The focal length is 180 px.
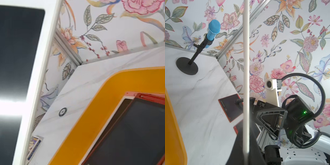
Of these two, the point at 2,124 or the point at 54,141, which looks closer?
the point at 2,124

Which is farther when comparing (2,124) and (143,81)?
(143,81)

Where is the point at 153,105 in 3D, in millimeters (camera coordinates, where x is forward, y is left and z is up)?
(415, -153, -50)

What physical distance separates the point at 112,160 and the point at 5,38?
33.2 cm

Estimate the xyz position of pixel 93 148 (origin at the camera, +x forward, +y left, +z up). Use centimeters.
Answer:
(44.7, -2.5, -15.6)

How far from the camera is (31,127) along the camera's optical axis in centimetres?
10.0

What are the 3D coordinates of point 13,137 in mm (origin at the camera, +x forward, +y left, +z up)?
(103, 43, -31)

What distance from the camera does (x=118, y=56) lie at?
0.720m

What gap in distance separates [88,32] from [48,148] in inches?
18.68

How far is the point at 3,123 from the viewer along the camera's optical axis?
0.108 metres

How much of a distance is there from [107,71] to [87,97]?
12.2cm

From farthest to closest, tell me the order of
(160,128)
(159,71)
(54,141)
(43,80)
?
(54,141)
(159,71)
(160,128)
(43,80)

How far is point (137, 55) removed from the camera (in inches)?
25.49

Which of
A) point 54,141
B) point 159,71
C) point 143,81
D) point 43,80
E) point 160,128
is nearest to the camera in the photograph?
point 43,80

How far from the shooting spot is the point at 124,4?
62.2 cm

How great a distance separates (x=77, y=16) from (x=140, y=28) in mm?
253

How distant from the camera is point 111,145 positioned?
40.2 centimetres

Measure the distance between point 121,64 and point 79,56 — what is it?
31.7 cm

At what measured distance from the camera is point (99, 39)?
782 mm

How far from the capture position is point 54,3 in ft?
0.330

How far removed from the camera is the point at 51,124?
2.278 feet

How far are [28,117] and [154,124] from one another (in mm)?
331

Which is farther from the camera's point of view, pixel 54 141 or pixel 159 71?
pixel 54 141
